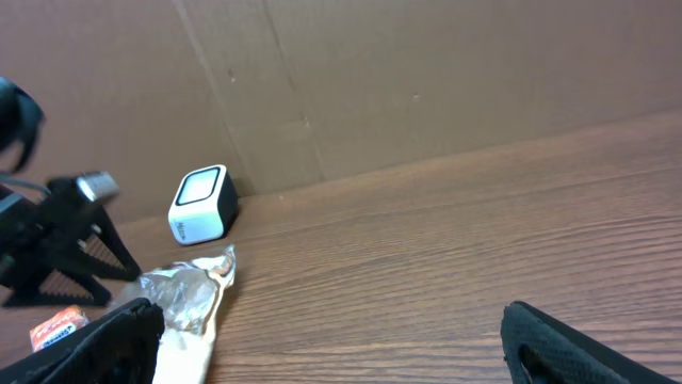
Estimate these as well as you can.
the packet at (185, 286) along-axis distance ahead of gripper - 24 centimeters.
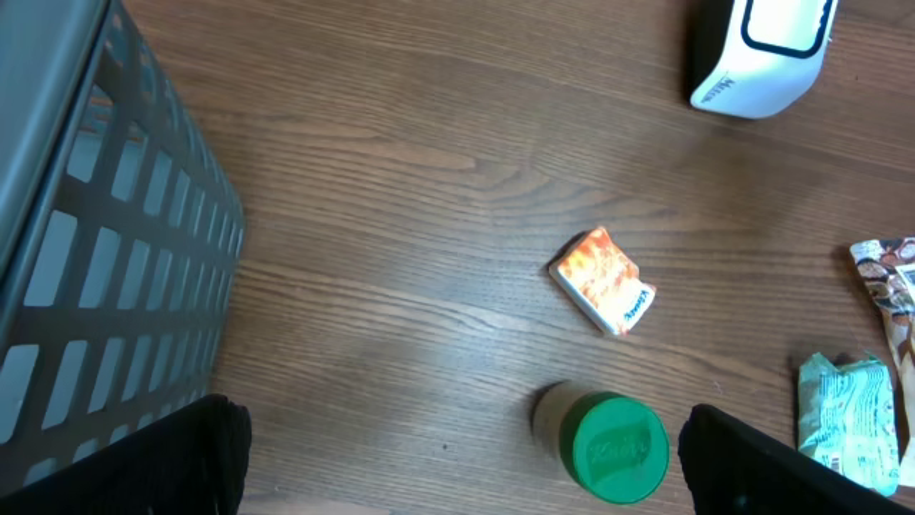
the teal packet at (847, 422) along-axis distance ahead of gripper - 21 centimeters.
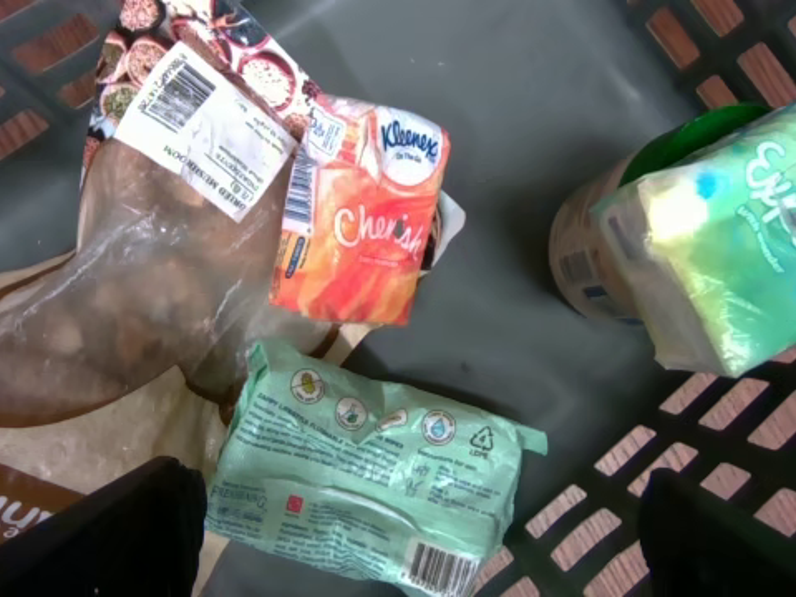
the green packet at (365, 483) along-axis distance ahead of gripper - 7 centimeters.
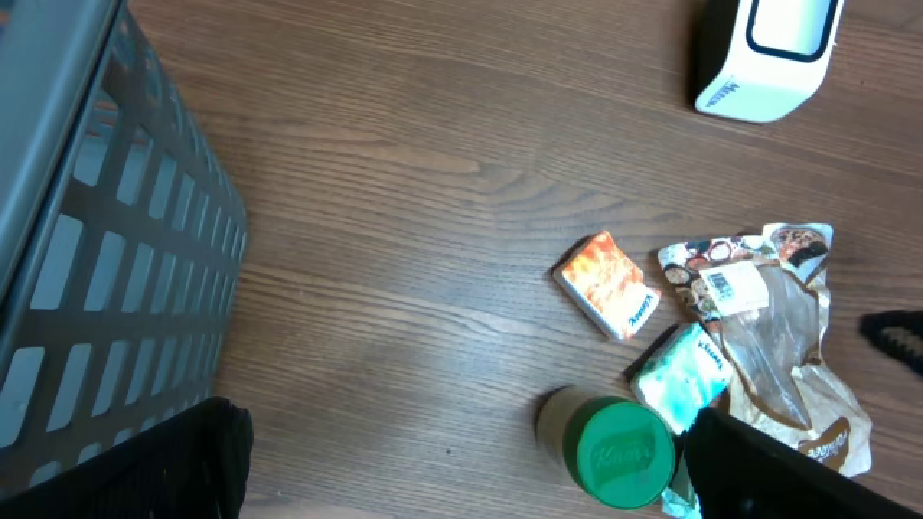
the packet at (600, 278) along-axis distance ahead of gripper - 25 centimeters.
